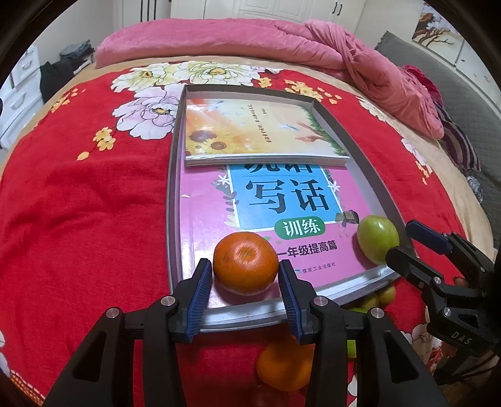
The mandarin measures 3.8 centimetres across.
The range from the camera to the sunflower cover is 21.8 centimetres.
When the mandarin and the pink workbook are compared by distance to the camera, the closer is the mandarin.
